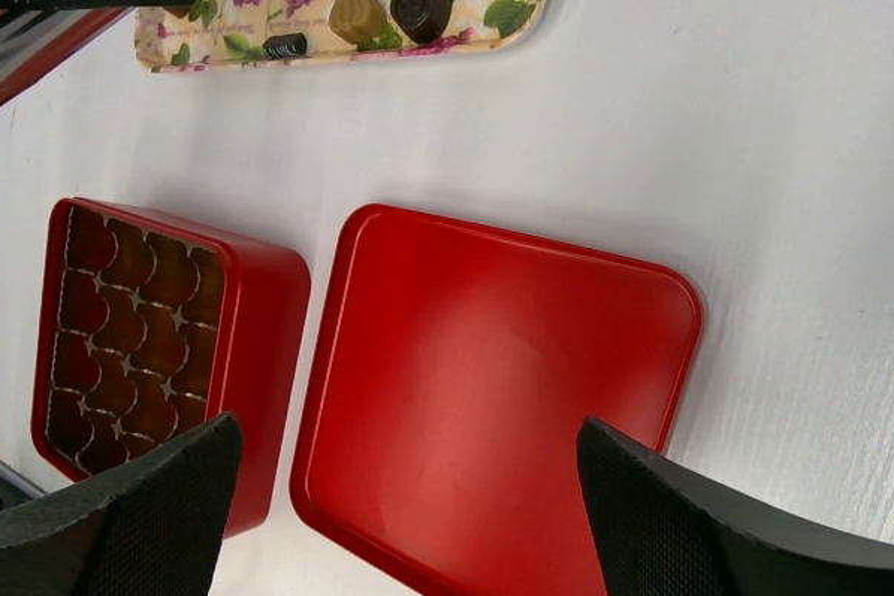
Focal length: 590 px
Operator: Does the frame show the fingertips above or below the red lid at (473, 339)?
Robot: below
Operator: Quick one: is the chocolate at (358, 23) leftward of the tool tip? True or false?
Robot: true
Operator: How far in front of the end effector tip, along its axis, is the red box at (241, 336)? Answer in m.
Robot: 0.122
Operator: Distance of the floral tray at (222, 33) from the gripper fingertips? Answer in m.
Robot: 0.332
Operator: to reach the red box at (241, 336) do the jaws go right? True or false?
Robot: false
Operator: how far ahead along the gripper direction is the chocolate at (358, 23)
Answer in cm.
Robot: 23.3
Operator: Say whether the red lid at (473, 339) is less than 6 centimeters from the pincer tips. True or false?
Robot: false
